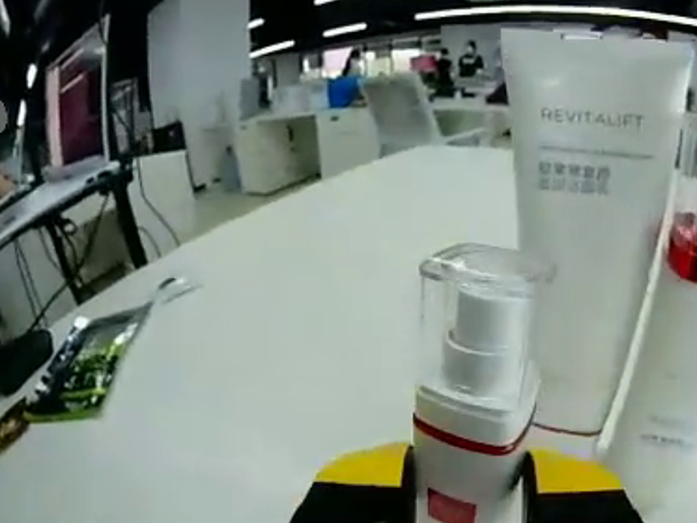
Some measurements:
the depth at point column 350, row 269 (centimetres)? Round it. 39 cm
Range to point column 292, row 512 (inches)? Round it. 7 in
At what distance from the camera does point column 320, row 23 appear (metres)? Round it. 5.00 m
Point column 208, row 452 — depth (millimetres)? 208 mm
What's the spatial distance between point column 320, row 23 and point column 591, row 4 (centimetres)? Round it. 370 cm
